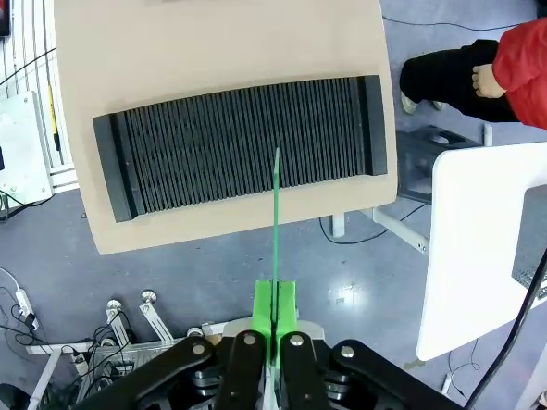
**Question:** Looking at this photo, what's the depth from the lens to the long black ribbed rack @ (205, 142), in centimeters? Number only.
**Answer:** 52.6

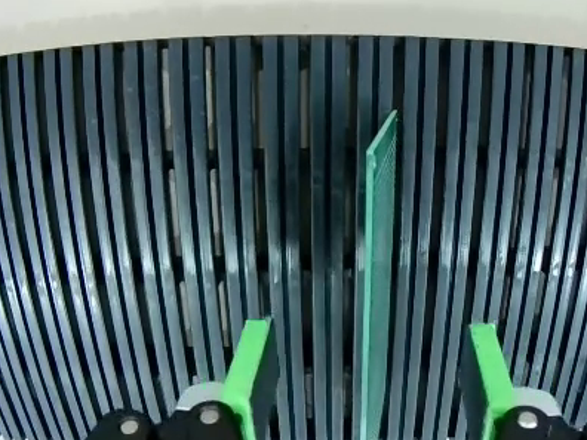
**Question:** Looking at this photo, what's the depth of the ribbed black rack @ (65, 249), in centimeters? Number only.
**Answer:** 19.2

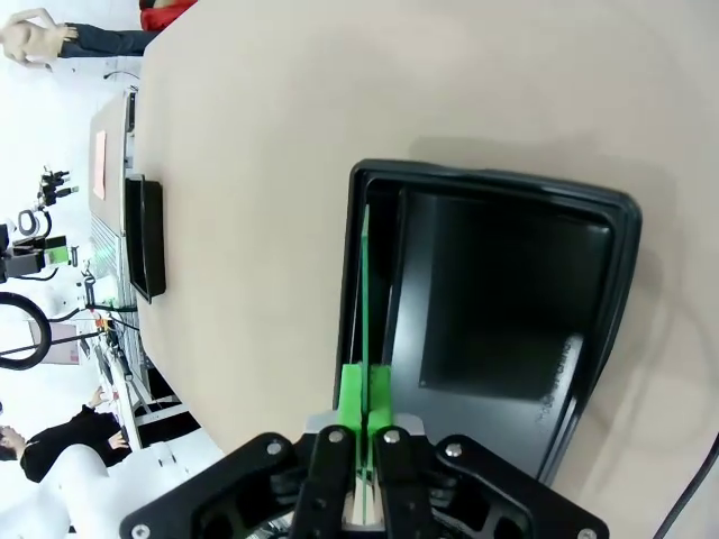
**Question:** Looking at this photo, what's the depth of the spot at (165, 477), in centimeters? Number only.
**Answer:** 64.8

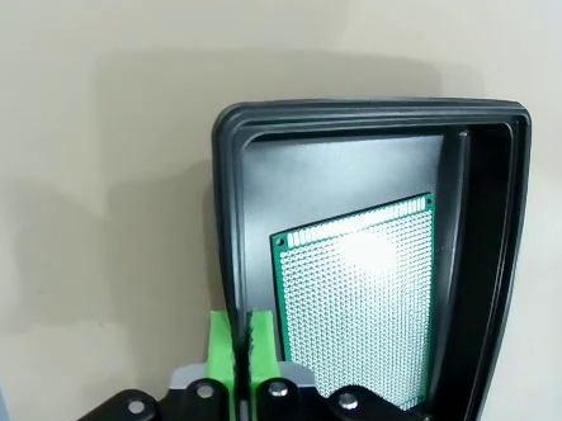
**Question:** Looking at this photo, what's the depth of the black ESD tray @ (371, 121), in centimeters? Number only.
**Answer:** 13.1

